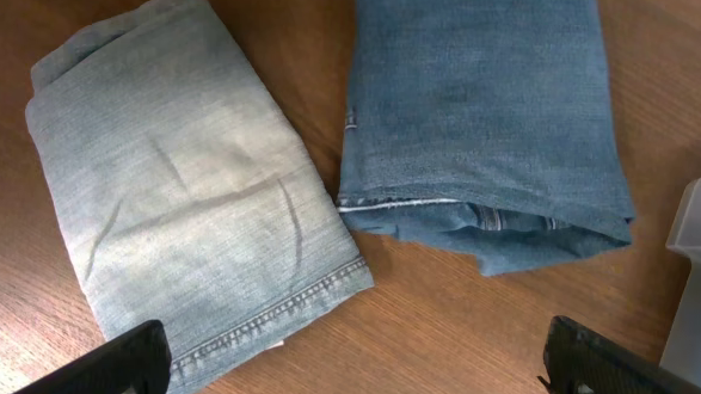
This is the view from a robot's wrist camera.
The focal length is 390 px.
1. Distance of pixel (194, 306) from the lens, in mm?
240
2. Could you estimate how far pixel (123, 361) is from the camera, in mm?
78
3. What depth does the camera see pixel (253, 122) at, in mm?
273
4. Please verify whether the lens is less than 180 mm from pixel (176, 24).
no
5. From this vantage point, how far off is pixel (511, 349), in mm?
278
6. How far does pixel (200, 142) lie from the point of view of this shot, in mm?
262
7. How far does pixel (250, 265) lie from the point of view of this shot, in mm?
249
